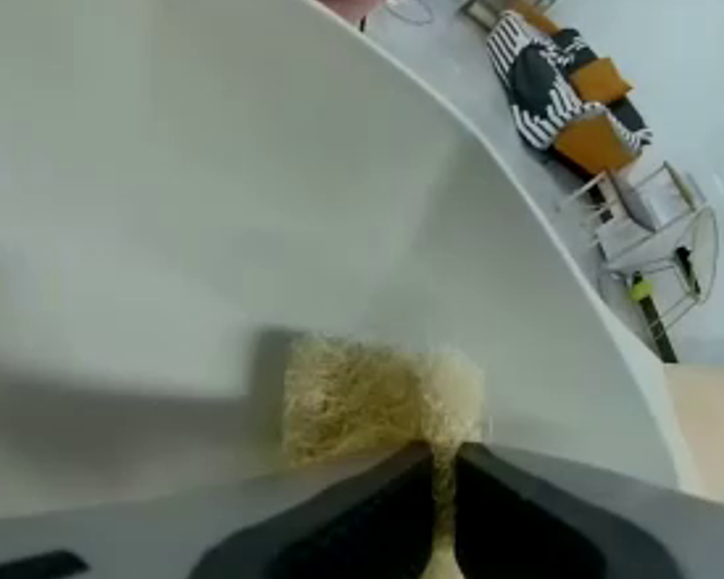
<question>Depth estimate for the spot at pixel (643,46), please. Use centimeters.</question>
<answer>It's 222.1 cm away.</answer>
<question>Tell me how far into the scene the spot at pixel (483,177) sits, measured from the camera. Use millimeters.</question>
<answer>Depth: 126 mm.</answer>
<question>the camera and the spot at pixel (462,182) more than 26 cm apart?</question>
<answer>nope</answer>
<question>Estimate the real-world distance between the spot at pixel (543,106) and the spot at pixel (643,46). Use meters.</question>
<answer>I get 1.166 m.</answer>
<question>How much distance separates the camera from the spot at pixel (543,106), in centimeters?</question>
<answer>224.6 cm or so.</answer>
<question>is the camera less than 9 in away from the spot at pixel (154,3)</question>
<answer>yep</answer>
